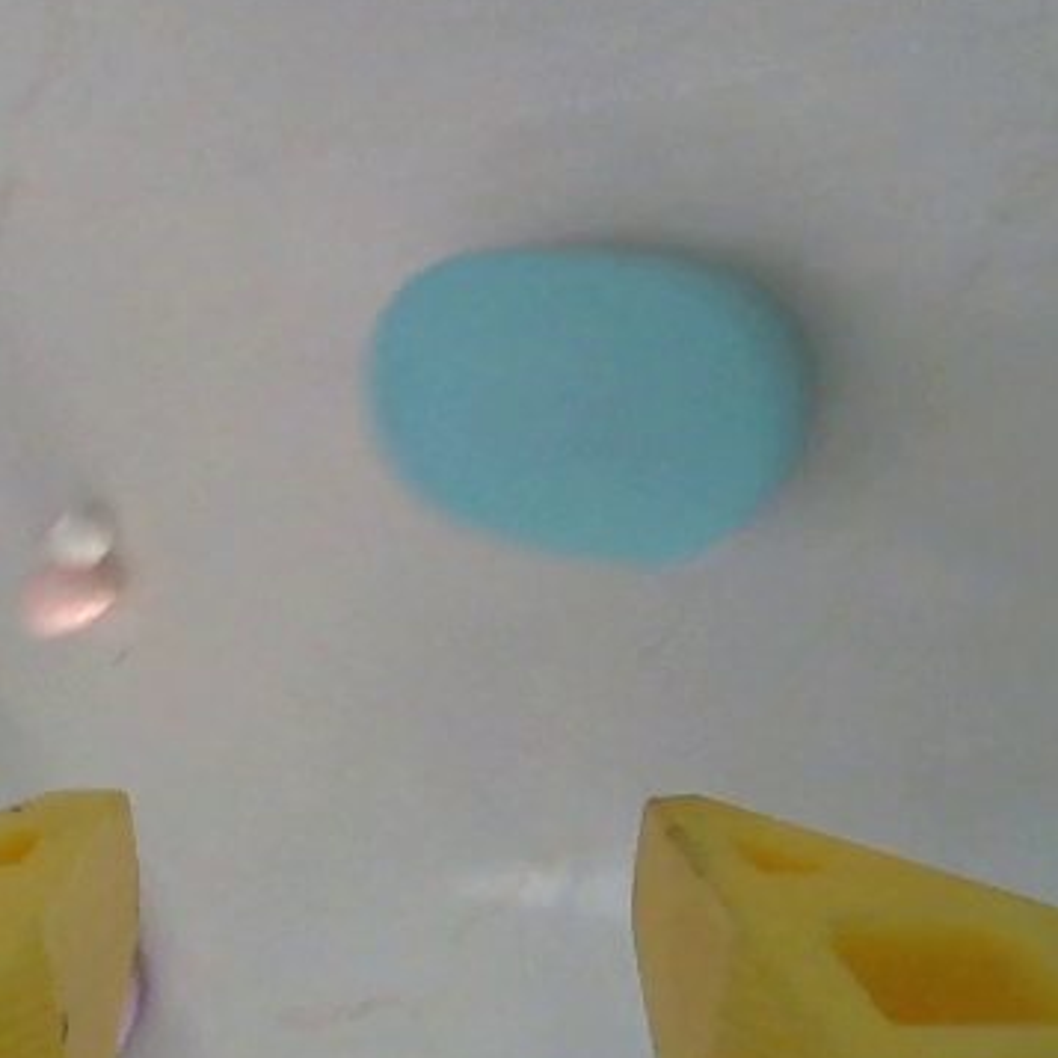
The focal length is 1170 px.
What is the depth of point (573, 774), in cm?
19.2
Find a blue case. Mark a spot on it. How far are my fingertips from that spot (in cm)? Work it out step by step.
Where the fingertips would meet: pixel (387, 849), depth ≈ 9.4 cm
Blue case: pixel (591, 398), depth ≈ 15.1 cm
Ahead = object depth − fingertip depth = 15.1 − 9.4 = 5.7 cm
Right of the fingertips ≈ 2.7 cm
Down from the fingertips ≈ -3.8 cm
Straight-line distance = √(ahead² + right² + down²) = √(5.7² + 2.7² + (-3.8)²) = 7.4 cm
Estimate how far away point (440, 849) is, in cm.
21.0
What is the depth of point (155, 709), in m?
0.245
